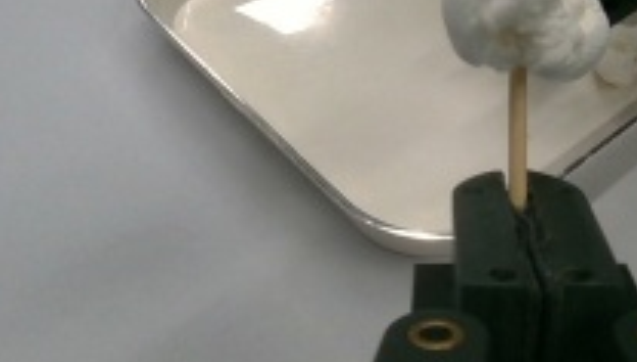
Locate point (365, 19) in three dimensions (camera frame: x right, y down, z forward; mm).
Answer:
(17, -57, 238)

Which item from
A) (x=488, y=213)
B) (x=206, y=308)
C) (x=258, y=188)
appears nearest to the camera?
(x=488, y=213)

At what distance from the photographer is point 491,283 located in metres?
0.076

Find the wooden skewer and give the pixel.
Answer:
(519, 127)

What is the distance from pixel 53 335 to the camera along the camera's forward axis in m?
0.163

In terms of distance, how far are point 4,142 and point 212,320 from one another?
3.29 inches

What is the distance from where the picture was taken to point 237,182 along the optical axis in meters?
0.192

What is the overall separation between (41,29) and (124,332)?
0.389 ft

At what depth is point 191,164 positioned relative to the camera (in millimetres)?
197

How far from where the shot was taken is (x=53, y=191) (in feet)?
0.626

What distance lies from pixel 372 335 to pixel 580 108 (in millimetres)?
106

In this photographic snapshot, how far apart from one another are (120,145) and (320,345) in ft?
0.278

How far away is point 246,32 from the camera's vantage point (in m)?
0.232

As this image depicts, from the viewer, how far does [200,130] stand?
20.5cm

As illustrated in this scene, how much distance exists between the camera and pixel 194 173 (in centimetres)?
19.4

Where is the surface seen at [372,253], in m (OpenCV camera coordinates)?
(0.015, 0.019, 0.175)

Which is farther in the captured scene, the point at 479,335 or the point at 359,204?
the point at 359,204

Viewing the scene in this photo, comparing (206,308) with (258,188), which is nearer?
(206,308)
